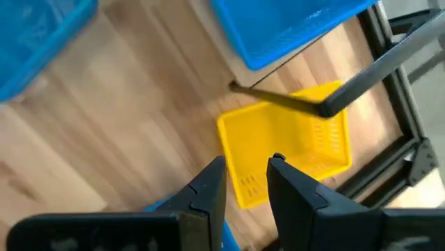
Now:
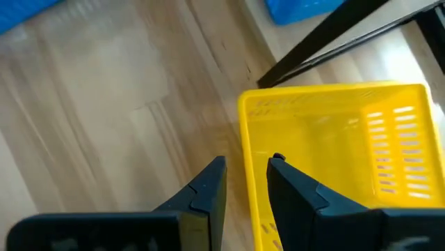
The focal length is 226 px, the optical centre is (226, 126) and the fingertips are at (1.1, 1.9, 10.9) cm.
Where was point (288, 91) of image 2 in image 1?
[253, 108]
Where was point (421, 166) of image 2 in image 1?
[338, 142]
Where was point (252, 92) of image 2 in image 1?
[228, 113]
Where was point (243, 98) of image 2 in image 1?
[221, 118]
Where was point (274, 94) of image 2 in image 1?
[244, 111]
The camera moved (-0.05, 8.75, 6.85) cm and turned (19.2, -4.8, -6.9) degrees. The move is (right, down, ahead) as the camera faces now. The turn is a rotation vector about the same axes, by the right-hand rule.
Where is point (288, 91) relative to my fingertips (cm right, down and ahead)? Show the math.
In image 1: (253, 108)
Lens distortion: small
Without the rotation = (253, 108) rotated by (-19.2, 4.8, 6.9) degrees = (271, 190)
Parallax in y = 190 − 91 = 99 px
Pixels from centre = 190 − 126 = 64 px
Depth = (focal length × move down − pixels from centre × move ahead) / parallax = (226 × 8.75 − 64 × 6.85) / 99 = (1977.5 − 438.4) / 99 = 1539.1 / 99 = 15.5 cm
Right of the camera = (x − centre x) × depth / focal length = (288 − 226) × 15.5 / 226 = 4.3 cm
Down from the camera = (y − centre y) × depth / focal length = (91 − 126) × 15.5 / 226 = -2.4 cm
Offset = (right, down, depth) − fingertips = (4.3, -2.4, 15.5) − (1.1, 1.9, 10.9) = (3.2, -4.3, 4.6) cm
Between the fingers? no
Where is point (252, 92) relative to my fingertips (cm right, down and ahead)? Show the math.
In image 1: (228, 113)
Lens distortion: small
Without the rotation = (228, 113) rotated by (-19.2, 4.8, 6.9) degrees = (244, 192)
Parallax in y = 192 − 92 = 100 px
Pixels from centre = 192 − 126 = 66 px
Depth = (focal length × move down − pixels from centre × move ahead) / parallax = (226 × 8.75 − 66 × 6.85) / 100 = (1977.5 − 452.1) / 100 = 1525.4 / 100 = 15.3 cm
Right of the camera = (x − centre x) × depth / focal length = (252 − 226) × 15.3 / 226 = 1.8 cm
Down from the camera = (y − centre y) × depth / focal length = (92 − 126) × 15.3 / 226 = -2.3 cm
Offset = (right, down, depth) − fingertips = (1.8, -2.3, 15.3) − (1.1, 1.9, 10.9) = (0.7, -4.2, 4.4) cm
Between the fingers? no
